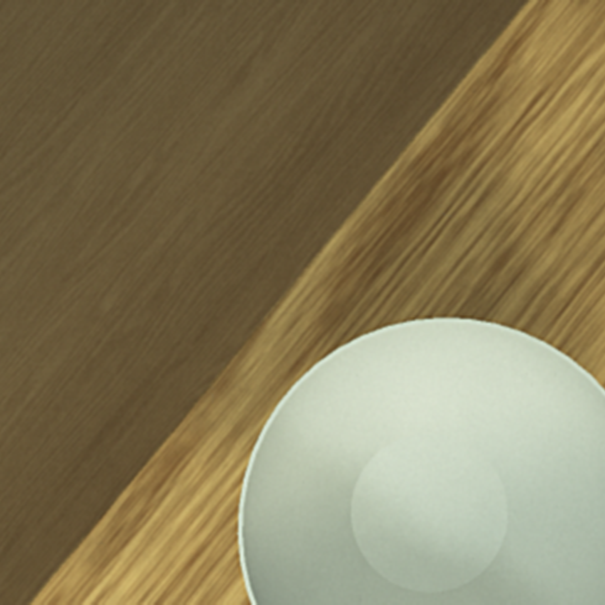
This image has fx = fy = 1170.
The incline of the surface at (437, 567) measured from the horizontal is 0 degrees.
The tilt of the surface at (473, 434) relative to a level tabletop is 35 degrees.
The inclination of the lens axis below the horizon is 85 degrees.
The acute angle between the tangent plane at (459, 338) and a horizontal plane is 69 degrees.
